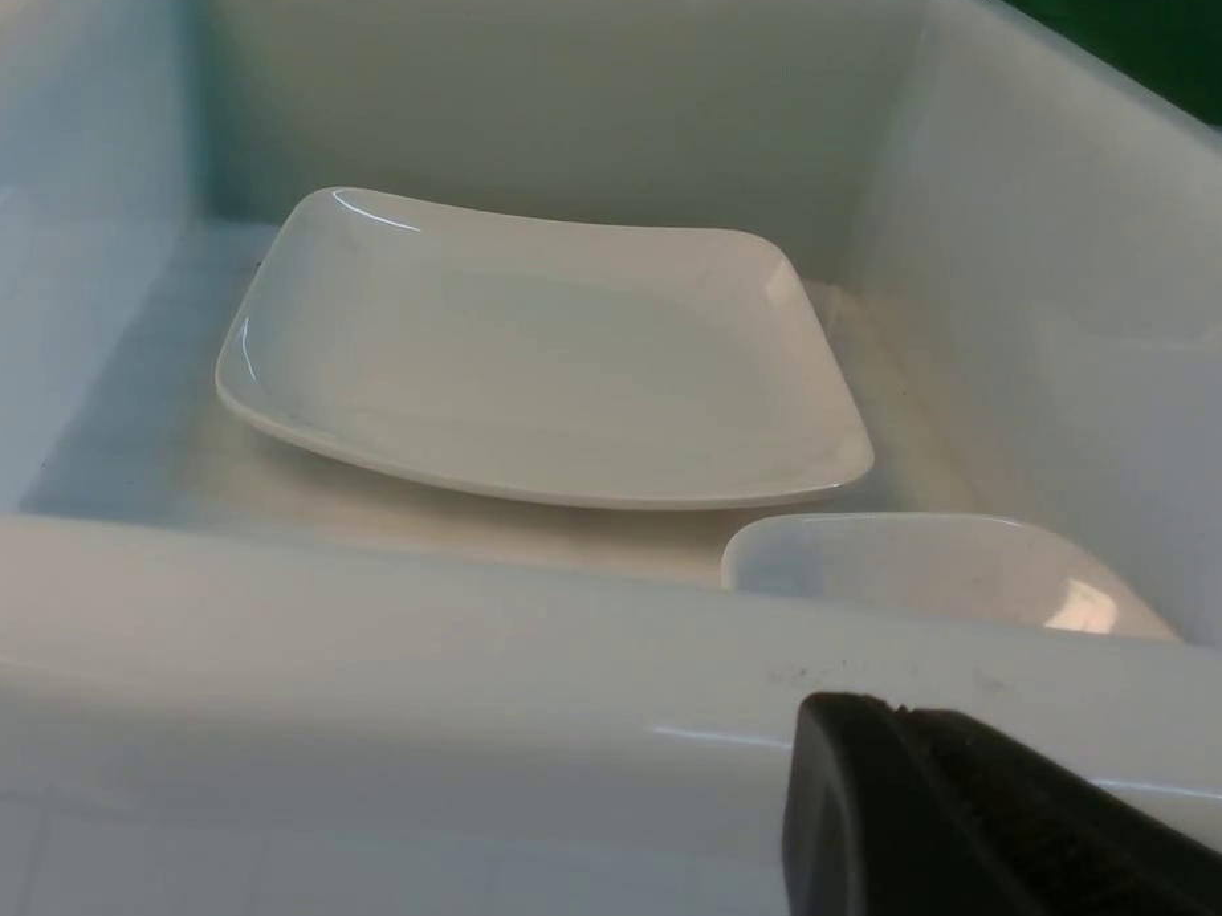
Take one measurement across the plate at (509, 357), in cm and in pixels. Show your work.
Real size ≈ 22.9 cm
Opposite edges: (233, 322), (847, 390)
Size in the image = sqrt((847 - 233)^2 + (390 - 322)^2) = 618 px
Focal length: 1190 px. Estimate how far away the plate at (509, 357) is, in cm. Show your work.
Distance from the camera = focal length * real size / size in the image = 1190 * 22.9 / 618 = 44.1 cm
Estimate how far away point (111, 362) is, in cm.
44.5
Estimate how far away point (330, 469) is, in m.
0.401
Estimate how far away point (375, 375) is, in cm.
44.6
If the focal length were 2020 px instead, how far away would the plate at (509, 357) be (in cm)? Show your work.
Distance from the camera = focal length * real size / size in the image = 2020 * 22.9 / 618 = 74.9 cm
